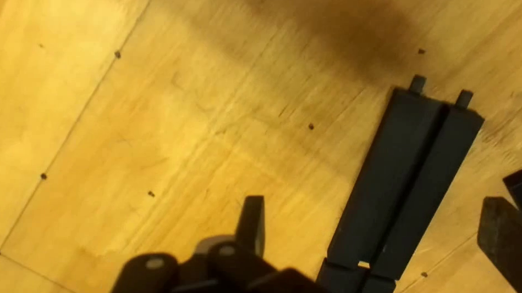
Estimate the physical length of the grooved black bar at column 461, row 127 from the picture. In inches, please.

Roughly 6.0 inches at its longest.

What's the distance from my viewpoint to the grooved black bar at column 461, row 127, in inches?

11.2 inches, roughly.

